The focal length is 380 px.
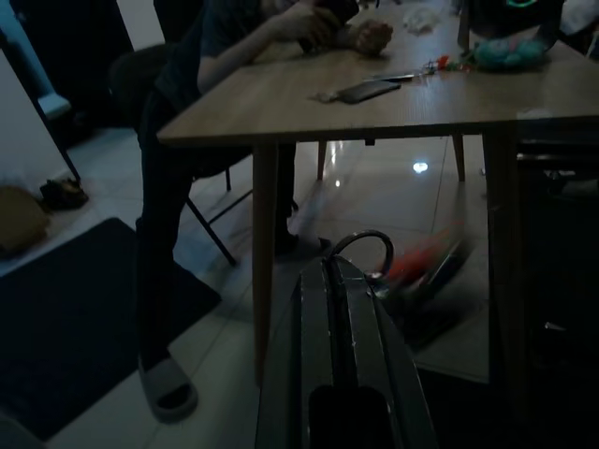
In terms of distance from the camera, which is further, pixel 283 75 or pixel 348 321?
pixel 283 75

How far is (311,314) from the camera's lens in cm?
8.4

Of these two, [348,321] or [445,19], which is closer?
[348,321]

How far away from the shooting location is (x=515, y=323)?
2.225 feet

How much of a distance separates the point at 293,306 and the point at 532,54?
1.993 feet

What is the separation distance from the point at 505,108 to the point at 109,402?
1.137 m

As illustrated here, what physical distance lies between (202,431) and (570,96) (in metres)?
0.996

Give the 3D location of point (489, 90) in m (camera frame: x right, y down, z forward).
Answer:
(0.257, -0.185, 0.505)

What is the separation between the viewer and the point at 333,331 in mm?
76

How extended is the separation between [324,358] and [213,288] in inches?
51.23

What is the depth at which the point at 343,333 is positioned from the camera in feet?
0.245

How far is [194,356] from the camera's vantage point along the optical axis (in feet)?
3.647

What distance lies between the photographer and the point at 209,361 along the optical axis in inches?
43.01

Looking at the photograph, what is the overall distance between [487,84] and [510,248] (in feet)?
0.867

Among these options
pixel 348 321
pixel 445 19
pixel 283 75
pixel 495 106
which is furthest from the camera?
pixel 445 19

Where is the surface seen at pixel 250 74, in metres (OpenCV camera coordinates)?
(-0.107, -0.334, 0.824)

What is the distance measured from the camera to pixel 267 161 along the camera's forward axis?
674 millimetres

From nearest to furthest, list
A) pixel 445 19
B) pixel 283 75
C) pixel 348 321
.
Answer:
1. pixel 348 321
2. pixel 283 75
3. pixel 445 19

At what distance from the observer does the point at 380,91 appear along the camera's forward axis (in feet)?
1.868

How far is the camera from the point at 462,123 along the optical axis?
0.441 m

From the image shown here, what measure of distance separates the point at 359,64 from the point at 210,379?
88.6 centimetres

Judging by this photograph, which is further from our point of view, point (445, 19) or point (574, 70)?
point (445, 19)

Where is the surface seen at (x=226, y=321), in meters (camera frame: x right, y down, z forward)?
(-0.234, 0.305, 1.204)
